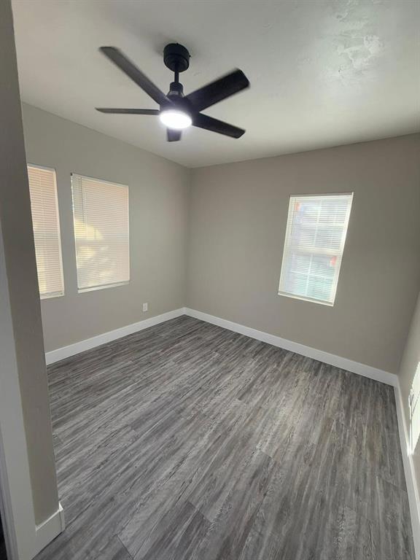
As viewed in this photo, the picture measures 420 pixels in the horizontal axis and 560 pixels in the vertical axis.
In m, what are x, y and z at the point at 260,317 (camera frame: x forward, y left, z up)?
(3.47, -0.78, -0.58)

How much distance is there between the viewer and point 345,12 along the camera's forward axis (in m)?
1.05

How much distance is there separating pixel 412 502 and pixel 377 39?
2659 millimetres

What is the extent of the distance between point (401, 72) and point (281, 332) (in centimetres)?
281

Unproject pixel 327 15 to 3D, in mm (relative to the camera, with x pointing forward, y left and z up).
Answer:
(1079, -559, 1263)

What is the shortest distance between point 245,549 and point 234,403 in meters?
1.04

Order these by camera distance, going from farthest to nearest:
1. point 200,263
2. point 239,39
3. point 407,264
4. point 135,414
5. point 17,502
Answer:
point 200,263
point 407,264
point 135,414
point 239,39
point 17,502

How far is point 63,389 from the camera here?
2213 millimetres

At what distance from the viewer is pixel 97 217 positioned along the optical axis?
2801 millimetres

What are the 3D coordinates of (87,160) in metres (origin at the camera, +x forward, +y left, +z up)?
(2.59, 1.40, 1.38)

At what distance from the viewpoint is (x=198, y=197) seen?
12.8 ft

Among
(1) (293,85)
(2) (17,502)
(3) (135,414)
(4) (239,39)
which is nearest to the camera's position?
(2) (17,502)

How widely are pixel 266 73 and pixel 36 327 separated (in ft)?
6.52

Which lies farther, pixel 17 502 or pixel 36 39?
pixel 36 39

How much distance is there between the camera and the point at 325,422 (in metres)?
2.02

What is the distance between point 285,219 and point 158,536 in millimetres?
3168

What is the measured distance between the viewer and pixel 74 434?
174 centimetres

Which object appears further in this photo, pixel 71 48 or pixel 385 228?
pixel 385 228

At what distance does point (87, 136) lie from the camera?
2.55 meters

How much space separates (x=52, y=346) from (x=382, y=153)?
4205 millimetres

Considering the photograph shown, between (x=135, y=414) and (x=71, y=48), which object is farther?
(x=135, y=414)

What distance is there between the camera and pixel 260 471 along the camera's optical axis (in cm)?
156

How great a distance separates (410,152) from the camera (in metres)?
2.26
